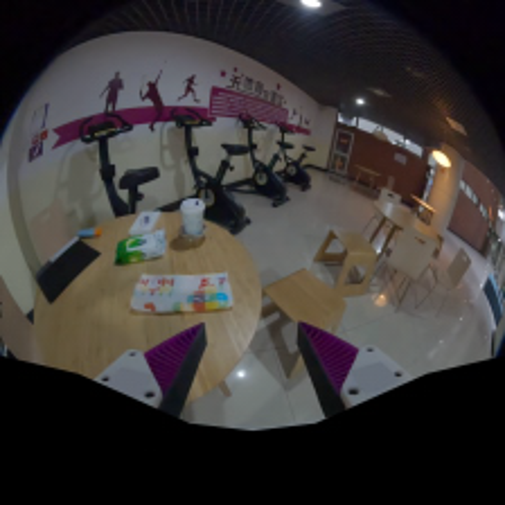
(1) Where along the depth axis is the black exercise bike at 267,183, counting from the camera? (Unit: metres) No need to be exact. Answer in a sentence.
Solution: The camera's distance to the black exercise bike at 267,183 comes out to 3.36 m.
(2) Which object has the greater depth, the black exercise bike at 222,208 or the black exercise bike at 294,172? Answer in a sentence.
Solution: In terms of distance to the camera, between the black exercise bike at 222,208 and the black exercise bike at 294,172 the larger belongs to the black exercise bike at 294,172.
